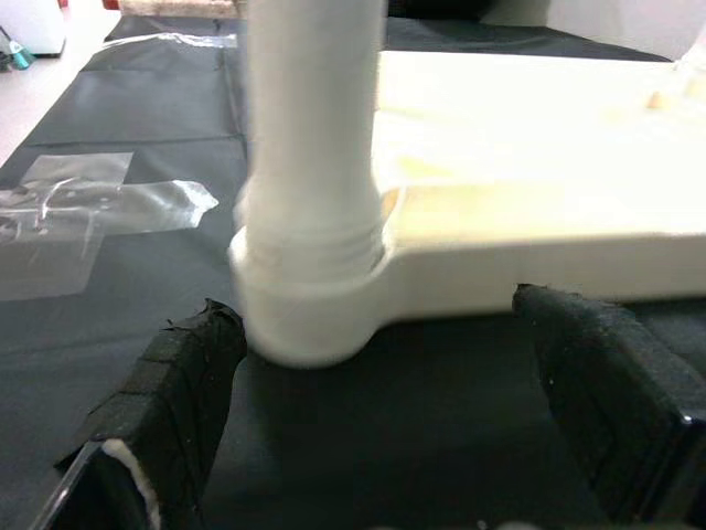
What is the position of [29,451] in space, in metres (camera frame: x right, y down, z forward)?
(-0.100, 0.056, 0.134)

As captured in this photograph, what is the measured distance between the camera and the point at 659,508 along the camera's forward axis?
0.204 ft

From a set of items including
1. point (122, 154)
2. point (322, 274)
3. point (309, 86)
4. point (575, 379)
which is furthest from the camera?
point (122, 154)

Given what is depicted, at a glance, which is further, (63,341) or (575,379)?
(63,341)

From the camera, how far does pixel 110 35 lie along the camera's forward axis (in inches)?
22.32

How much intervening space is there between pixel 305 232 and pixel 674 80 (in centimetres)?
40.4

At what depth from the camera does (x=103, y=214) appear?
0.795ft

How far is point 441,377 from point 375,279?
5.1cm

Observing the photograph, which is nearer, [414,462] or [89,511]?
[89,511]

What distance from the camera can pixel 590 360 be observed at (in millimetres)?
76

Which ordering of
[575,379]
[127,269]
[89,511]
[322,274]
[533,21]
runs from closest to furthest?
[89,511] < [575,379] < [322,274] < [127,269] < [533,21]

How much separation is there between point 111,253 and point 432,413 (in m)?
0.170

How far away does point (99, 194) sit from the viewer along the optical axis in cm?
25.7

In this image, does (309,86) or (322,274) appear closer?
(309,86)

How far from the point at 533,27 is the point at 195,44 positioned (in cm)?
63.0

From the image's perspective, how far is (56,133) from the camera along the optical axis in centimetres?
32.1

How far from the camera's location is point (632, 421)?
0.216 feet

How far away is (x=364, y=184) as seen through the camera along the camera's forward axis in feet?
0.432

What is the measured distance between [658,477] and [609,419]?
0.034 ft

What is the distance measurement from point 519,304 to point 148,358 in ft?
0.263

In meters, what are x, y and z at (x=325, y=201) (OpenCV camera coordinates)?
(-0.010, -0.018, 0.128)

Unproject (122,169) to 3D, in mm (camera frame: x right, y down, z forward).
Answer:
(-151, -62, 283)

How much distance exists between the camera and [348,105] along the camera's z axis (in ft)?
0.372
